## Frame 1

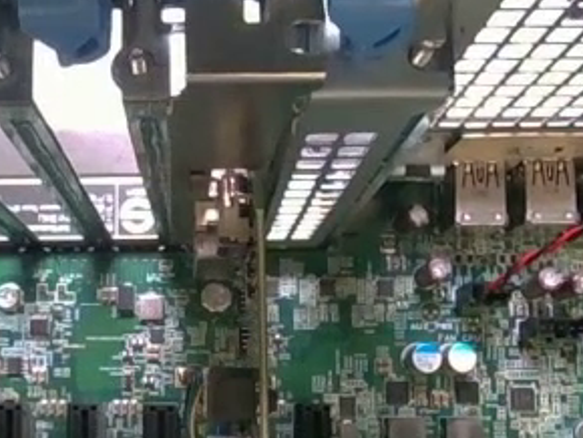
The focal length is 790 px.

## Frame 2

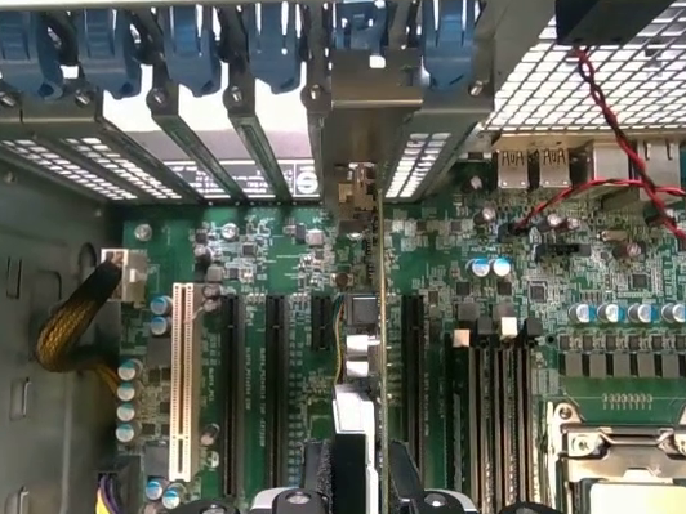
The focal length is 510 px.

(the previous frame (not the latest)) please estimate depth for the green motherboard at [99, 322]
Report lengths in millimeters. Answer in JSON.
{"value_mm": 217}
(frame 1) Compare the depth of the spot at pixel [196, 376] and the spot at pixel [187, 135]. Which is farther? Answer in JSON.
{"value": "spot at pixel [196, 376]"}
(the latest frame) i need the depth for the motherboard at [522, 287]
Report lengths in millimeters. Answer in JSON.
{"value_mm": 236}
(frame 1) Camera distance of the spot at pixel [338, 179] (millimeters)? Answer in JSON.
{"value_mm": 161}
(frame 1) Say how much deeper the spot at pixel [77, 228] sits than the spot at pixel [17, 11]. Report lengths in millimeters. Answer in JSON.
{"value_mm": 87}
